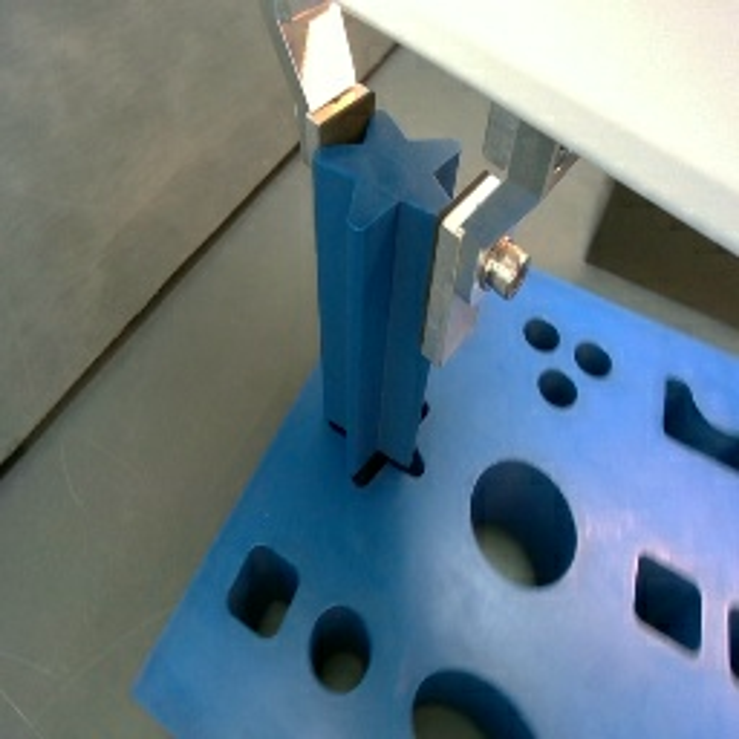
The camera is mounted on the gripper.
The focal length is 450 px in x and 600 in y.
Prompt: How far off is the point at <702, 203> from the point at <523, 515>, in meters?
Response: 0.172

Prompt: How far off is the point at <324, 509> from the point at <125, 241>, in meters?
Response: 0.209

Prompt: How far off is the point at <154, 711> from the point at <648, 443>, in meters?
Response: 0.216

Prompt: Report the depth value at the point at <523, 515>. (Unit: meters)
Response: 0.219

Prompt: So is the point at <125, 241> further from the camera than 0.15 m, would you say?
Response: yes

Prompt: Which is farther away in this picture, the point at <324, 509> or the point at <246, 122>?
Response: point at <246, 122>

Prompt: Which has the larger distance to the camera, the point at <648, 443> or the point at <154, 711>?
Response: point at <648, 443>

